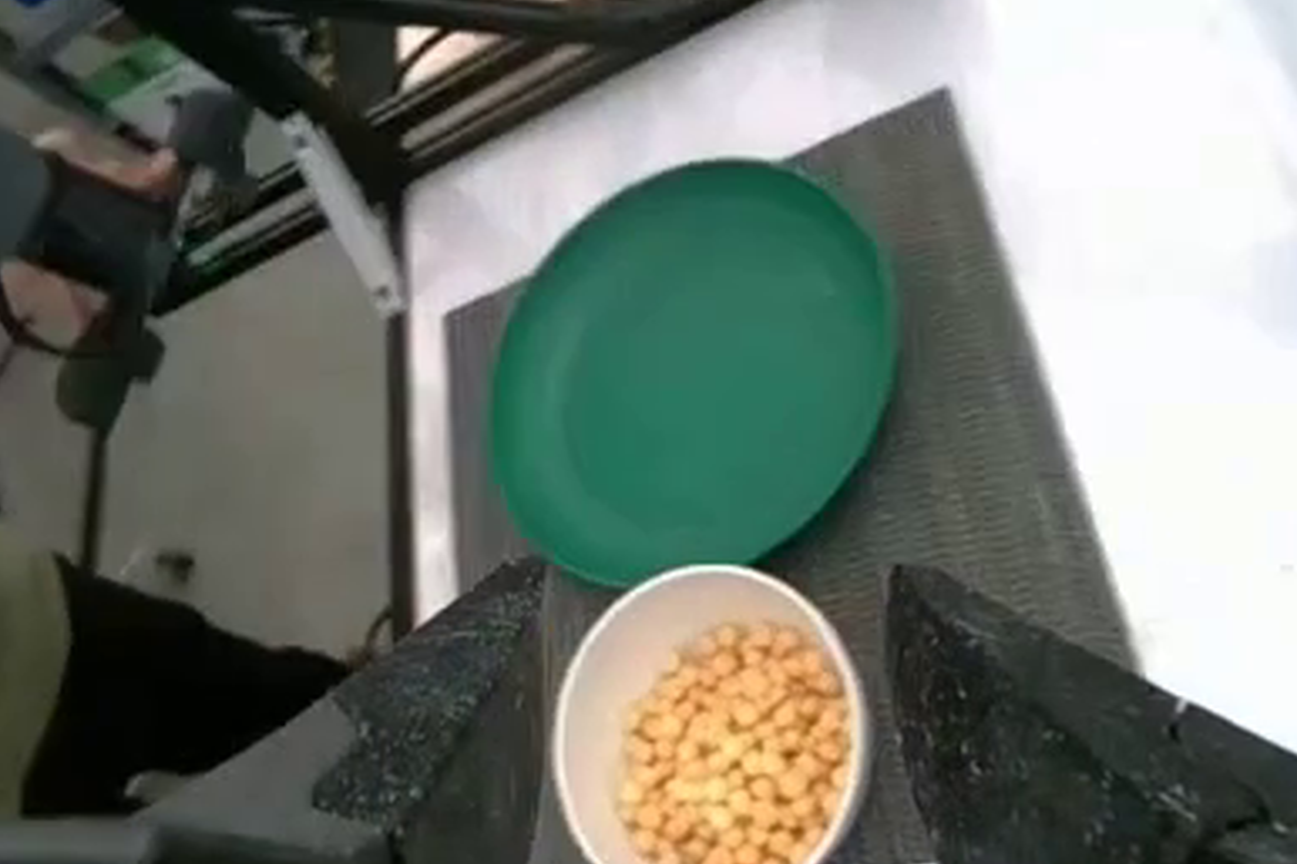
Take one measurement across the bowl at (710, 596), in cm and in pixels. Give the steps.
Physical span ≈ 15.8 cm
Opposite edges: (589, 862), (829, 622)
Span in pixels = √((829 - 589)² + (862 - 622)²) = 339 px
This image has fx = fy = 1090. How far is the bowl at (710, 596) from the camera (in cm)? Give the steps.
Distance = focal length · physical span / span in pixels = 1090 · 15.8 / 339 = 50.8 cm
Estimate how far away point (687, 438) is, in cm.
63.1
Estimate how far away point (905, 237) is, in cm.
61.6
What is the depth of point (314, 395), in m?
2.397
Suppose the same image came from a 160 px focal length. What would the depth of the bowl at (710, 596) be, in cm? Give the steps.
Distance = focal length · physical span / span in pixels = 160 · 15.8 / 339 = 7.5 cm
